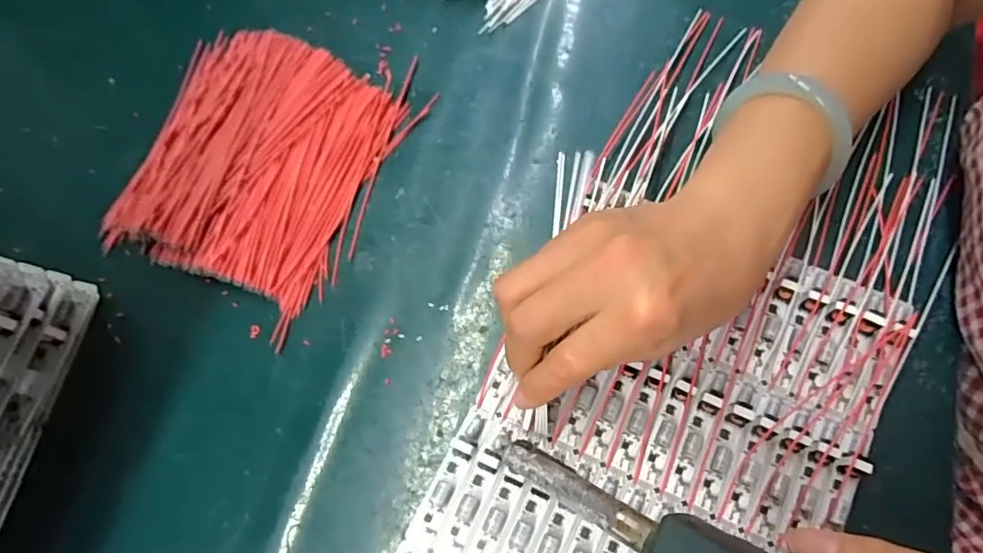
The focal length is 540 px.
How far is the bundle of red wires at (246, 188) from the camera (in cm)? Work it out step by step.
Edges: (104, 244), (433, 99)
True size: about 20.7 cm
Size in the image = sqrt((433 - 104)^2 + (244 - 99)^2) = 360 px
Depth = focal length * true size / size in the image = 540 * 20.7 / 360 = 31.1 cm
